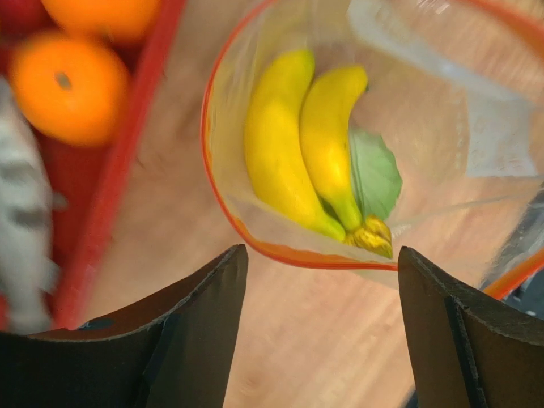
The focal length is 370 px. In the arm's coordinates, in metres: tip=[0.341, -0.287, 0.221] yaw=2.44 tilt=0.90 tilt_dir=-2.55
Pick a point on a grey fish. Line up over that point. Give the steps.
Grey fish: at (3, 185)
Going straight down, the gripper lands at: (250, 222)
Offset right in the picture ~ -0.175 m
Offset up in the picture ~ 0.030 m
Picture right, in the arm's axes = (cos(yaw), sin(yaw)) = (cos(2.44), sin(2.44)) = (-0.764, 0.645)
Picture up, in the arm's axes = (-sin(yaw), cos(yaw)) = (-0.645, -0.764)
Move = offset right * picture right + offset up * picture up = -0.175 * (-0.764, 0.645) + 0.030 * (-0.645, -0.764) = (0.114, -0.136) m
Target = tip + move = (0.341, -0.287) + (0.114, -0.136) = (0.455, -0.423) m
Length of the move = sqrt(0.114**2 + (-0.136)**2) = 0.177 m
Lined up before moving (within 0.02 m)? 0.177 >= 0.02, so no
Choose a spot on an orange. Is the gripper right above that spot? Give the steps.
Orange: at (68, 72)
Going straight down, the gripper lands at: (250, 222)
Offset right in the picture ~ -0.128 m
Offset up in the picture ~ 0.104 m
Picture right, in the arm's axes = (cos(yaw), sin(yaw)) = (cos(2.44), sin(2.44)) = (-0.764, 0.645)
Picture up, in the arm's axes = (-sin(yaw), cos(yaw)) = (-0.645, -0.764)
Move = offset right * picture right + offset up * picture up = -0.128 * (-0.764, 0.645) + 0.104 * (-0.645, -0.764) = (0.031, -0.162) m
Target = tip + move = (0.341, -0.287) + (0.031, -0.162) = (0.372, -0.449) m
Length of the move = sqrt(0.031**2 + (-0.162)**2) = 0.165 m
Lined up (within 0.02 m)? 0.165 >= 0.02, so no
